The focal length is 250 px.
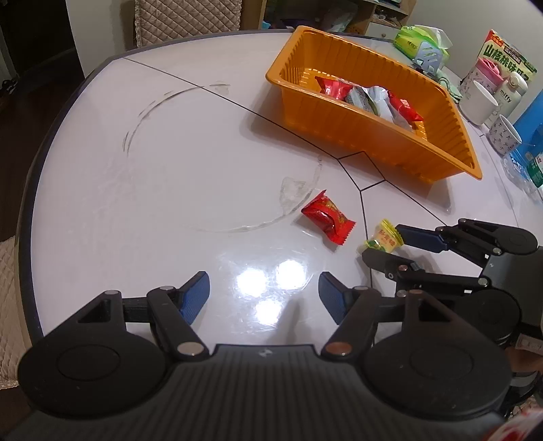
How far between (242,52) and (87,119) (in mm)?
267

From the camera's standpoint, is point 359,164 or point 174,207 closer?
point 174,207

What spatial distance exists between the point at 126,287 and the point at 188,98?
0.762 ft

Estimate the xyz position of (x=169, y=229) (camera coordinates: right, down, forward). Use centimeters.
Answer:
(-8.2, 1.2, 20.5)

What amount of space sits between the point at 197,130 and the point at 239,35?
0.289 metres

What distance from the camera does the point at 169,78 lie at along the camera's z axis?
303 millimetres

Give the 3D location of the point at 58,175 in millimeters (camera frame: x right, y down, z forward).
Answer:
(-229, -43, 209)

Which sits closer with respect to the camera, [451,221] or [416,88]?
[451,221]

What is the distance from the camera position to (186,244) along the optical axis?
0.661 ft

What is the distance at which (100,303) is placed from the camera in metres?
0.078

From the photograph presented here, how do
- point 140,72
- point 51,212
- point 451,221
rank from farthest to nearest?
point 140,72, point 451,221, point 51,212

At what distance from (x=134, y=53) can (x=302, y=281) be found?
0.447 metres

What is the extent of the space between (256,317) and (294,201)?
0.111 metres

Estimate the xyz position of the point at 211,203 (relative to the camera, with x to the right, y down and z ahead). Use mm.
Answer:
(-48, -10, 223)

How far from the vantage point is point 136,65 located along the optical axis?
315 mm

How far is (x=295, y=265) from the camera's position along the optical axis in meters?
0.207

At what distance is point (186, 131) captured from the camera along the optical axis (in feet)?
0.849

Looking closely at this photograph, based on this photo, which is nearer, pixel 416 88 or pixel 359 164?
pixel 359 164

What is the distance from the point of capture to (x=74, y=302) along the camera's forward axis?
0.159 metres

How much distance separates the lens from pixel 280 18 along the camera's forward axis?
102.2cm

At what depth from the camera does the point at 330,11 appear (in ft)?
3.294

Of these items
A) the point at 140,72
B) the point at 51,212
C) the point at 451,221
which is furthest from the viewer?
the point at 140,72

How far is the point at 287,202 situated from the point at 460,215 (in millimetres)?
248
